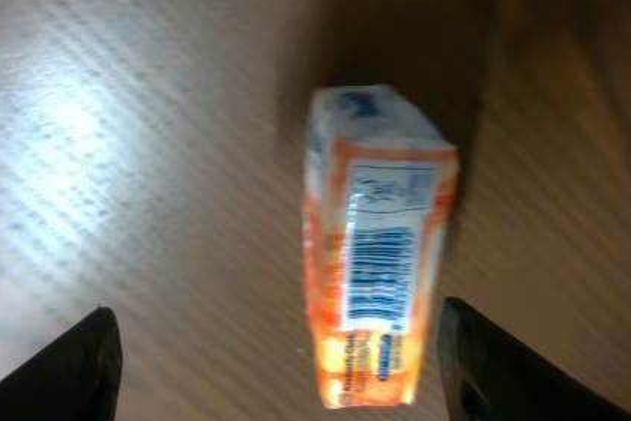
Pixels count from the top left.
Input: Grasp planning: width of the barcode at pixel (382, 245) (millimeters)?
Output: ~14 mm
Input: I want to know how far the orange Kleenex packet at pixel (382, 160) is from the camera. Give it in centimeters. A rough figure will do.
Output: ~10 cm
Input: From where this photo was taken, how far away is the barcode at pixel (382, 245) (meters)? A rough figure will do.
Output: ~0.11 m
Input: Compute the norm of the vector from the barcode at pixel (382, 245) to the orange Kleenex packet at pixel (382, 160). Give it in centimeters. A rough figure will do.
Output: ~2 cm
